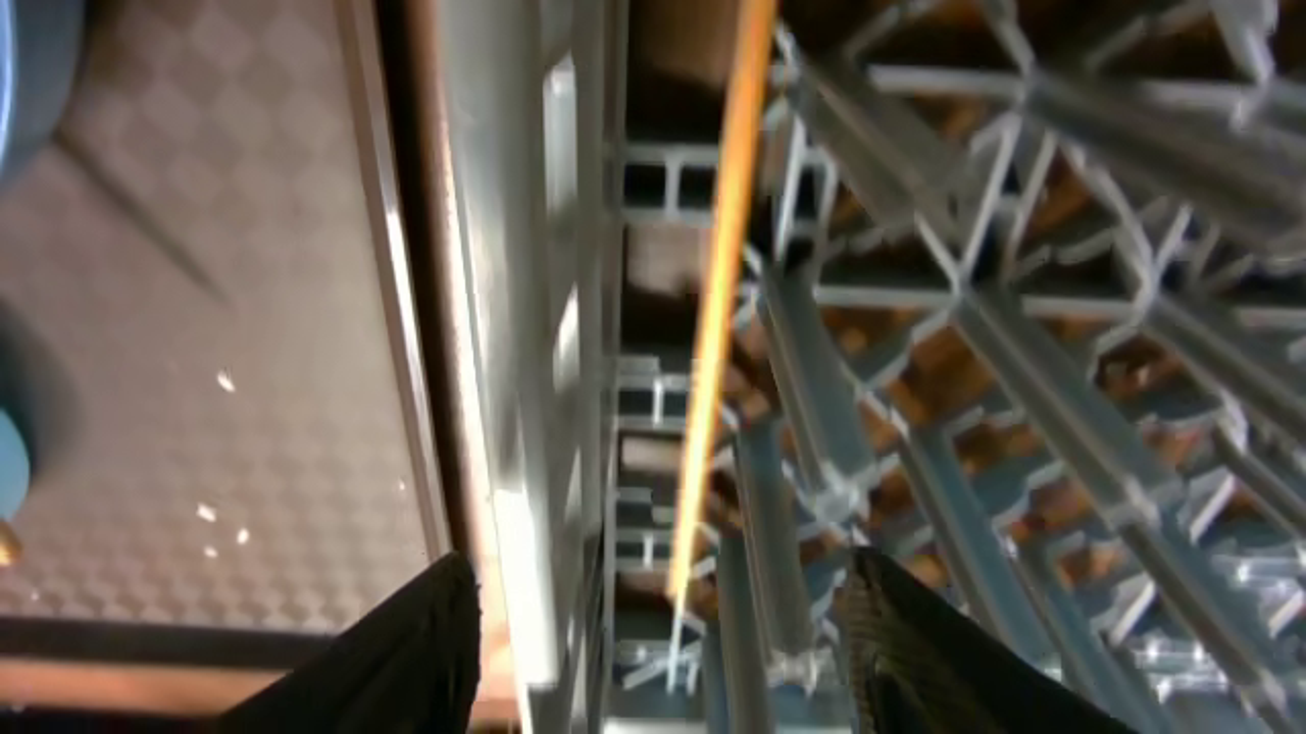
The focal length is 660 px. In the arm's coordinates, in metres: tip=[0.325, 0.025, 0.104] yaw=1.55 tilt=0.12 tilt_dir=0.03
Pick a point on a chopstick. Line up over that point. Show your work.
Chopstick: at (715, 347)
Spot straight below the gripper: (646, 278)
Offset right in the picture ≈ 0.019 m
Offset up in the picture ≈ -0.014 m
Picture right, in the arm's axes = (cos(yaw), sin(yaw)) = (cos(1.55), sin(1.55)) = (0.021, 1.000)
Picture up, in the arm's axes = (-sin(yaw), cos(yaw)) = (-1.000, 0.021)
Move = offset right × picture right + offset up × picture up = 0.019 × (0.021, 1.000) + (-0.014) × (-1.000, 0.021) = (0.014, 0.019) m
Goal = tip + move = (0.325, 0.025) + (0.014, 0.019) = (0.339, 0.044) m
Distance to move = √(0.014² + 0.019²) = 0.024 m
Already lined up (within 0.02 m)? 0.024 ≥ 0.02, so no
